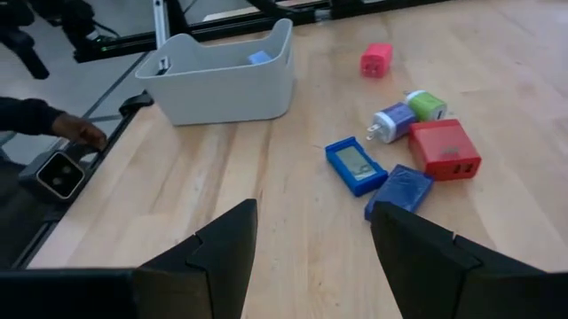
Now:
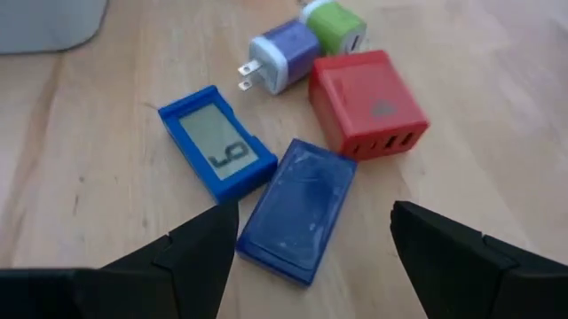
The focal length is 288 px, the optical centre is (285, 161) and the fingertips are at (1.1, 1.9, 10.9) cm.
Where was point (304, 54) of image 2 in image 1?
[406, 121]
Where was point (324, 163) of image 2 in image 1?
[414, 176]
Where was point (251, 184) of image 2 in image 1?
[373, 184]
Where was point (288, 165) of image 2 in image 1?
[393, 176]
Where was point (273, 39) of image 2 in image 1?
[388, 113]
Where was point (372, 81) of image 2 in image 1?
[447, 135]
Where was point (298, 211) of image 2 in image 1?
[397, 196]
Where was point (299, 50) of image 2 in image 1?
[403, 119]
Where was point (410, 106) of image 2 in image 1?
[471, 149]
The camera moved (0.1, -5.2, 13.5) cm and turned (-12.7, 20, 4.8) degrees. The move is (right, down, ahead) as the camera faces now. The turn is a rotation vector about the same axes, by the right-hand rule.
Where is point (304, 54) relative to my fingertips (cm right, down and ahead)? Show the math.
In image 1: (406, 121)
Lens distortion: small
With the camera's turn undone = (406, 121) rotated by (12.7, -20, -4.8) degrees = (296, 52)
Shift in x = 296 − 304 = -8 px, too small to triangulate
Depth by eye ≈ 16.7 cm
Right of the camera = (x − centre x) × depth ÷ focal length = (304 − 285) × 16.7 ÷ 288 = 1.1 cm
Down from the camera = (y − centre y) × depth ÷ focal length = (54 − 161) × 16.7 ÷ 288 = -6.2 cm
Offset = (right, down, depth) − fingertips = (1.1, -6.2, 16.7) − (1.1, 1.9, 10.9) = (0.0, -8.1, 5.8) cm
Would closing now pinch that exact spot? no
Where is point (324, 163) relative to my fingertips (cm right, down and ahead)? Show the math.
In image 1: (414, 176)
Lens distortion: small
With the camera's turn undone = (414, 176) rotated by (12.7, -20, -4.8) degrees = (305, 106)
Shift in y = 106 − 163 = -57 px
Pixels from centre = 106 − 161 = -55 px
Depth = (focal length × move down − pixels from centre × move ahead) ÷ shift = (288 × (-5.2) − (-55) × 13.5) ÷ (-57) = (-1497.6 − (-742.5)) ÷ (-57) = -755.1 ÷ (-57) = 13.2 cm
Right of the camera = (x − centre x) × depth ÷ focal length = (324 − 285) × 13.2 ÷ 288 = 1.8 cm
Down from the camera = (y − centre y) × depth ÷ focal length = (163 − 161) × 13.2 ÷ 288 = 0.1 cm
Offset = (right, down, depth) − fingertips = (1.8, 0.1, 13.2) − (1.1, 1.9, 10.9) = (0.7, -1.8, 2.3) cm
Would closing now pinch that exact spot? no
